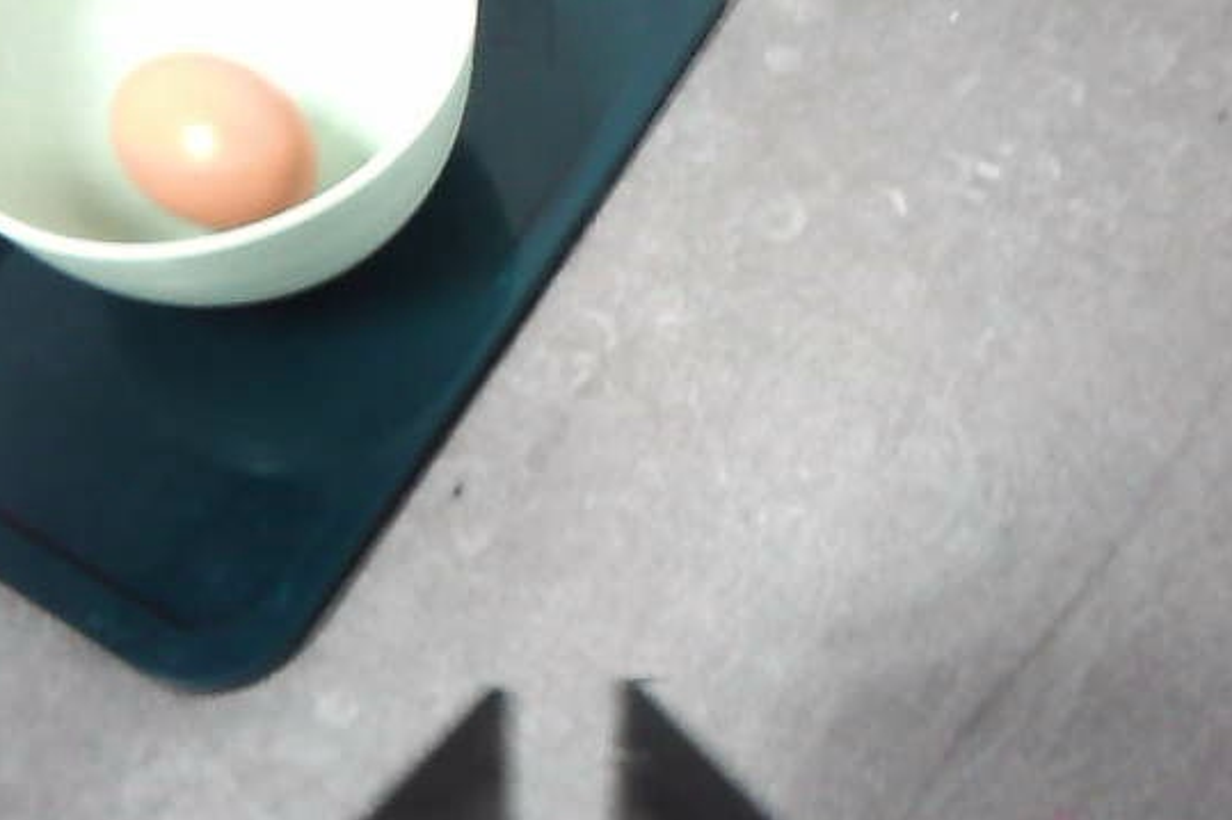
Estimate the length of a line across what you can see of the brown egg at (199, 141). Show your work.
Physical size ≈ 4.4 cm
Opposite edges: (123, 167), (295, 110)
Size in the image = sqrt((295 - 123)^2 + (167 - 110)^2) = 181 px
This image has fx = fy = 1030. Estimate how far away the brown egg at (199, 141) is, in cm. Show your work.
Depth = focal length * physical size / size in the image = 1030 * 4.4 / 181 = 25.0 cm
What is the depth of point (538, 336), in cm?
27.4
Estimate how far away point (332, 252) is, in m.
0.23
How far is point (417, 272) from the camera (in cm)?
28.0
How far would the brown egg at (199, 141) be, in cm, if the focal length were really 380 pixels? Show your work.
Depth = focal length * physical size / size in the image = 380 * 4.4 / 181 = 9.2 cm
